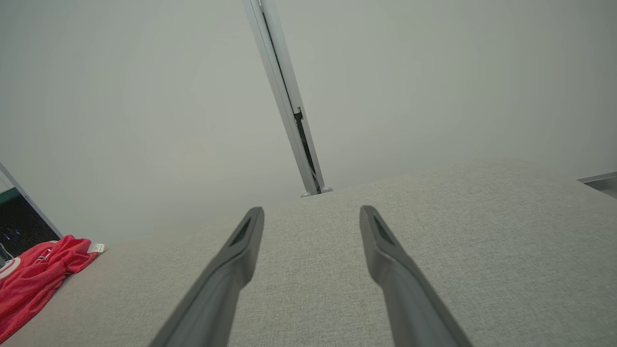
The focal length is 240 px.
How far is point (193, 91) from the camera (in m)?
0.662
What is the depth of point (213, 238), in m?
0.428
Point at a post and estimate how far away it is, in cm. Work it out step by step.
Location: (284, 97)
Opposite edges: (275, 99), (299, 92)
Size in the image = √((299 − 275)² + (99 − 92)²) = 25 px
Actual size ≈ 7.0 cm
Depth = focal length × actual size ÷ size in the image = 240 × 7.0 ÷ 25 = 67.2 cm
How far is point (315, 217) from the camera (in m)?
0.399
